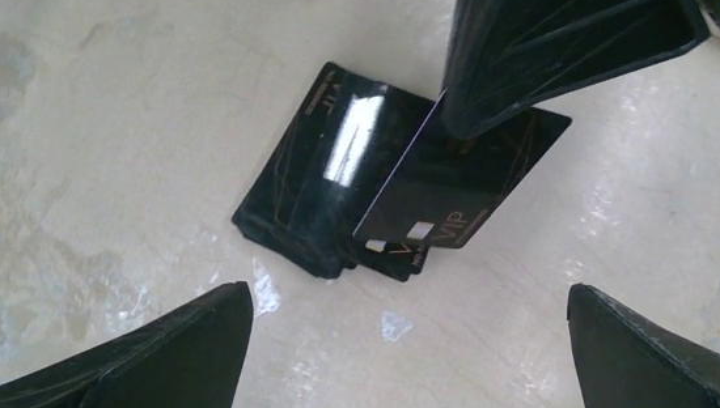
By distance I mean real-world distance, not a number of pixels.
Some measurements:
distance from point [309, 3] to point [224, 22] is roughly 2 inches
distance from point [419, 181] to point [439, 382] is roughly 6 inches
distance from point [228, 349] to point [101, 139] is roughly 8 inches
